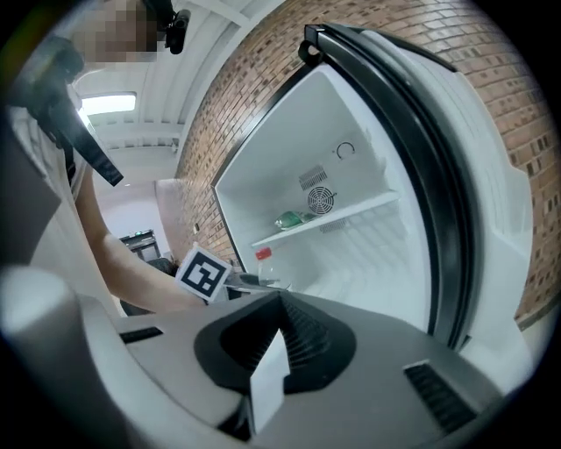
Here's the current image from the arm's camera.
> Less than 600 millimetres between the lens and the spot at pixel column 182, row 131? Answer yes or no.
no
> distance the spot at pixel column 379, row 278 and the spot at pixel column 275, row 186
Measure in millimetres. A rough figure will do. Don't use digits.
four hundred thirty-six millimetres
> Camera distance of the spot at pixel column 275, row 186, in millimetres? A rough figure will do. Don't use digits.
four hundred fifty-six millimetres
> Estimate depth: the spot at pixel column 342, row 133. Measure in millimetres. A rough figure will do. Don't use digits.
two hundred sixty-seven millimetres
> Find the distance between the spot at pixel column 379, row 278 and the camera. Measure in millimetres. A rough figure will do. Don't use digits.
three hundred five millimetres
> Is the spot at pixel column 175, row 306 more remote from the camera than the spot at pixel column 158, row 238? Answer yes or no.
no
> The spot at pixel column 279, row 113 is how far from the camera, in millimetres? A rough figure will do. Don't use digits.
one hundred seventy-eight millimetres
